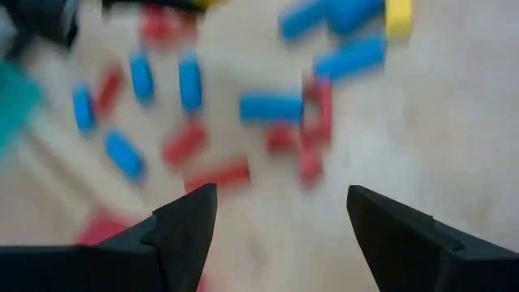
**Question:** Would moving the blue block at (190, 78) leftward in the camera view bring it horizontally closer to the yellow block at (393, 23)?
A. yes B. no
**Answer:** B.

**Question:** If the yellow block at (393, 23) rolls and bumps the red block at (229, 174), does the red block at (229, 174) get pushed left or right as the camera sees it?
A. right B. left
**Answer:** B.

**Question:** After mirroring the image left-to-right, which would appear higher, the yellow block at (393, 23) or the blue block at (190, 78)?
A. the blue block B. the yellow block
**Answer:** B.

